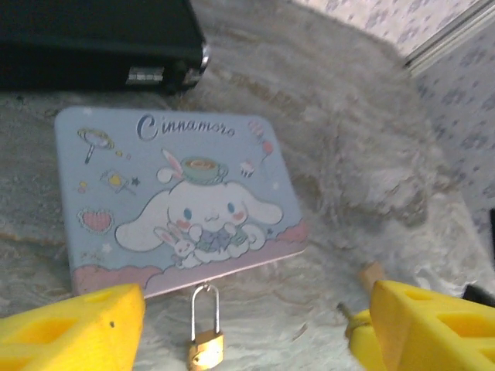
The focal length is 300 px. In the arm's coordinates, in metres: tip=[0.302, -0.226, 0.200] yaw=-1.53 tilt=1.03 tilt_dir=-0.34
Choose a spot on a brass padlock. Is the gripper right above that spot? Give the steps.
Brass padlock: pixel (204, 347)
Where the gripper would land: (131, 323)
Gap right in the picture ≈ 0.053 m
Gap up in the picture ≈ -0.017 m
Picture right, in the arm's axes = (cos(yaw), sin(yaw)) = (cos(-1.53), sin(-1.53)) = (0.041, -0.999)
Picture up, in the arm's axes = (-sin(yaw), cos(yaw)) = (0.999, 0.041)
Move = gap right · picture right + gap up · picture up = 0.053 · (0.041, -0.999) + (-0.017) · (0.999, 0.041) = (-0.015, -0.054) m
Goal = tip + move = (0.302, -0.226) + (-0.015, -0.054) = (0.287, -0.280) m
Length of the move = √((-0.015)² + (-0.054)²) = 0.056 m
Lined up (within 0.02 m)? 0.056 ≥ 0.02, so no
